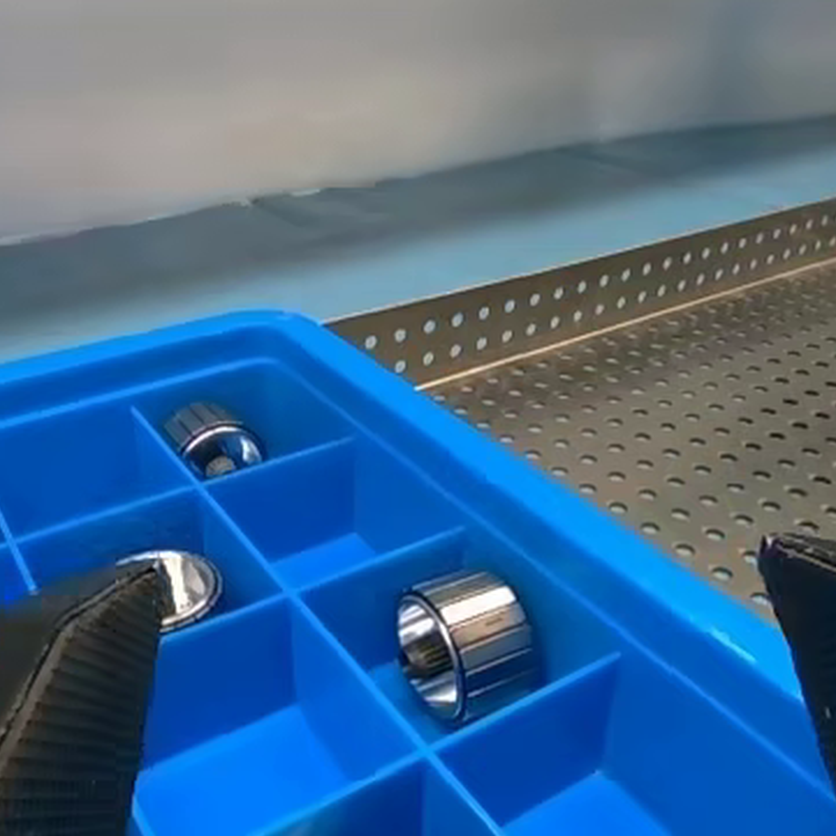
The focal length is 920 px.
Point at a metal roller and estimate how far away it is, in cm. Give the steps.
Position in the image: (464, 638)
Opposite edges: (404, 673), (524, 613)
Apparent size = sqrt((524 - 404)^2 + (673 - 613)^2) = 134 px
True size ≈ 3.1 cm
Distance = focal length * true size / apparent size = 920 * 3.1 / 134 = 21.3 cm
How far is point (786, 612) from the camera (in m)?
0.099
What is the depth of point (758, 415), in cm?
36.5
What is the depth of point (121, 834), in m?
0.086
